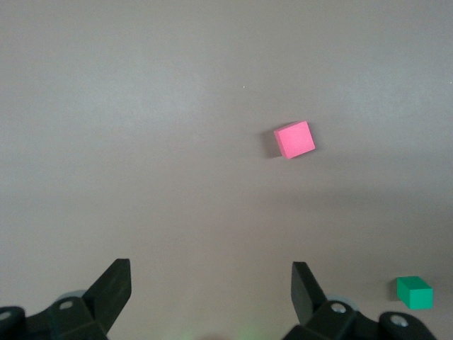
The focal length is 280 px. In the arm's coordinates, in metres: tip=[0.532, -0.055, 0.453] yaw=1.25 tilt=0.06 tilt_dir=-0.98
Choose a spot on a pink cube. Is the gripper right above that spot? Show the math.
Pink cube: pixel (294, 139)
Where the gripper would land: (231, 173)
Offset right in the image ≈ 0.128 m
Offset up in the image ≈ 0.073 m
Image right, in the arm's axes = (cos(yaw), sin(yaw)) = (cos(1.25), sin(1.25)) = (0.315, 0.949)
Image up, in the arm's axes = (-sin(yaw), cos(yaw)) = (-0.949, 0.315)
Move = offset right * image right + offset up * image up = 0.128 * (0.315, 0.949) + 0.073 * (-0.949, 0.315) = (-0.029, 0.144) m
Goal = tip + move = (0.532, -0.055) + (-0.029, 0.144) = (0.503, 0.089) m
Distance to move = sqrt((-0.029)^2 + 0.144^2) = 0.147 m
Lined up (within 0.02 m)? 0.147 >= 0.02, so no
